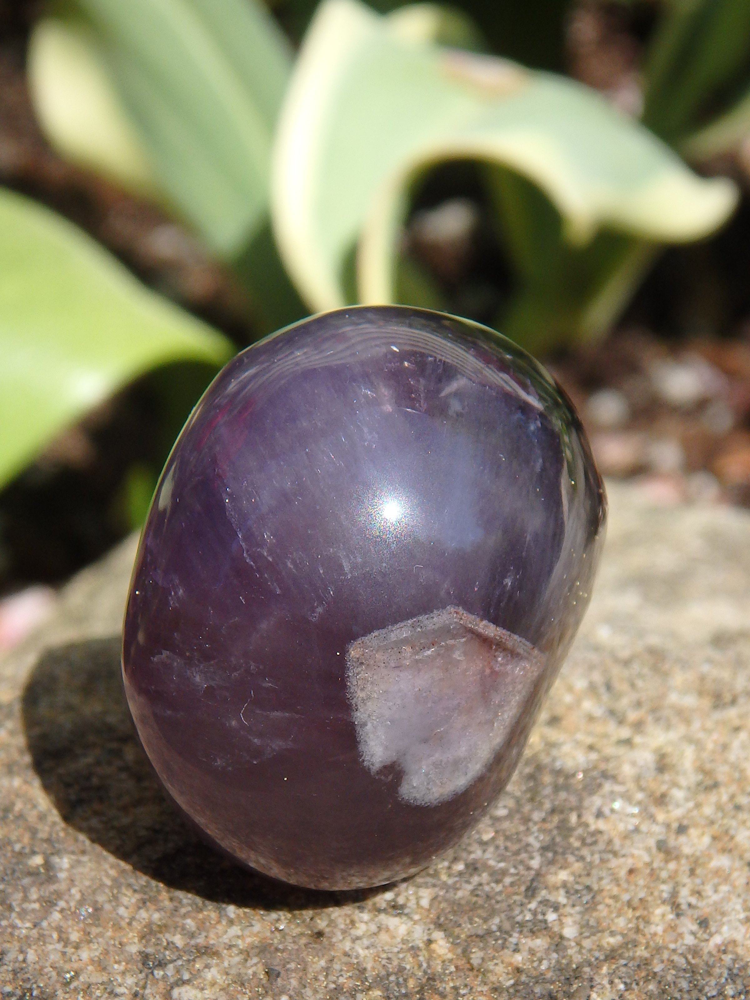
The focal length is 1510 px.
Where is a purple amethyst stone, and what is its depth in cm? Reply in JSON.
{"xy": [359, 590], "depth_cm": 10.6}
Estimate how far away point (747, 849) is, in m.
0.127
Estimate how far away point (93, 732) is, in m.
0.137
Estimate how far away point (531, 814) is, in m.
0.129
